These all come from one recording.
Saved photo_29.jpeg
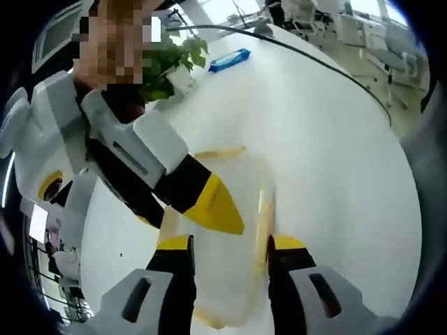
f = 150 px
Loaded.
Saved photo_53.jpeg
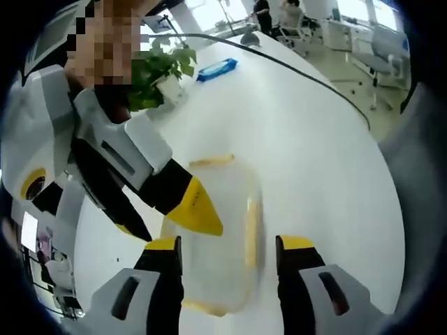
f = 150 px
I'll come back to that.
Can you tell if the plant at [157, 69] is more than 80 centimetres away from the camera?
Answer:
no
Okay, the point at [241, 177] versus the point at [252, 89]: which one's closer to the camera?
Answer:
point at [241, 177]
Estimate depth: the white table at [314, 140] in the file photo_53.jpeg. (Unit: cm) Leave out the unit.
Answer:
22.5
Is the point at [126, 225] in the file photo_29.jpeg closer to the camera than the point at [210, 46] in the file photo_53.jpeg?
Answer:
yes
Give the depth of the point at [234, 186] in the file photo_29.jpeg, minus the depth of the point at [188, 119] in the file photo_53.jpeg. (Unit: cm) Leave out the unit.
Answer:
-18.6
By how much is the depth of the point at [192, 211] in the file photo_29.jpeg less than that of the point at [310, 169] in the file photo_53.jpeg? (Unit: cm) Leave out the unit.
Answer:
12.4
